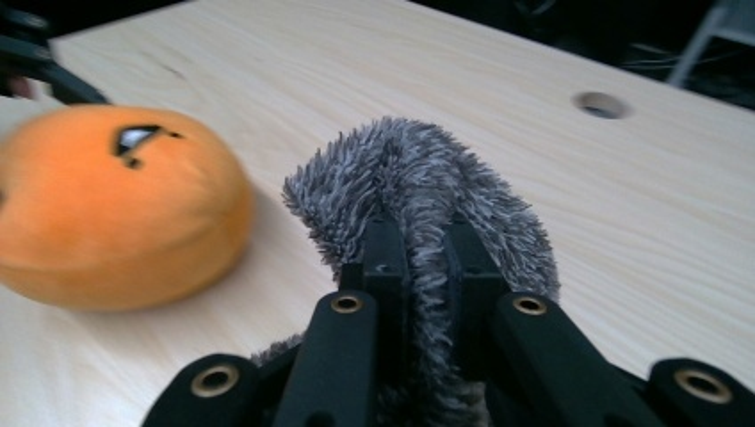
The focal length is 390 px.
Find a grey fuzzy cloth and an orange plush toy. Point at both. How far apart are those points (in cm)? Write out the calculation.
Grey fuzzy cloth: at (417, 169), depth ≈ 13.0 cm
Orange plush toy: at (114, 209), depth ≈ 17.4 cm
Gap across the image ≈ 13.3 cm
Depth gap = 17.4 - 13.0 = 4.4 cm
Distance = √(gap across the image² + depth gap²) = √(13.3² + 4.4²) = 14.0 cm
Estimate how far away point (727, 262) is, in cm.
25.0
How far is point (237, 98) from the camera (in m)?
0.38
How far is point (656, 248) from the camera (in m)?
0.26
